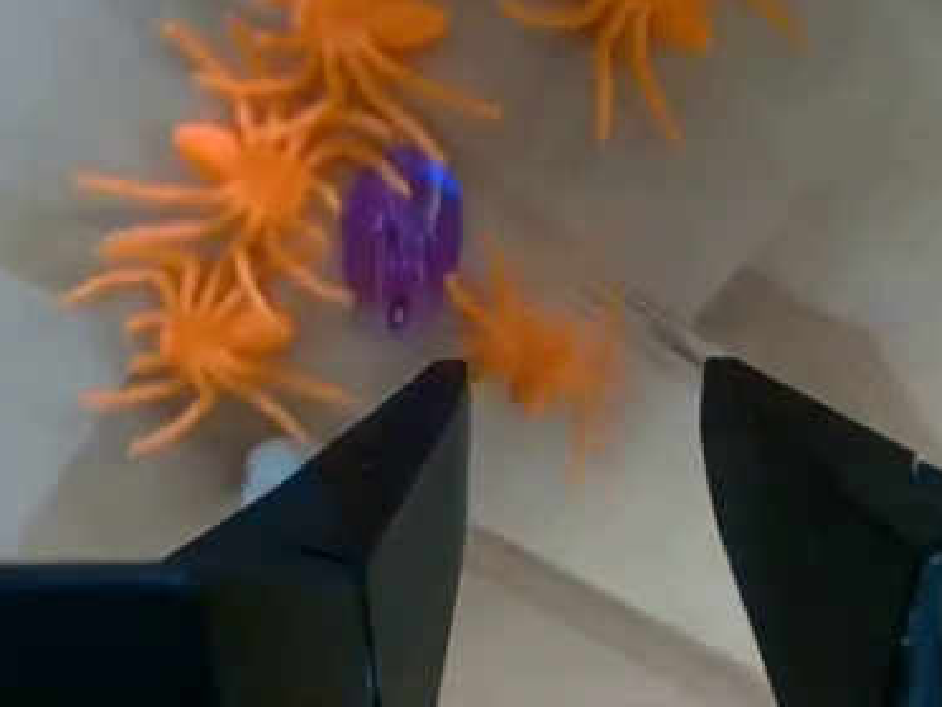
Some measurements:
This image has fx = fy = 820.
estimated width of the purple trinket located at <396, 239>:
0.015 meters.
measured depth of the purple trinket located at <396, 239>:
0.103 meters.
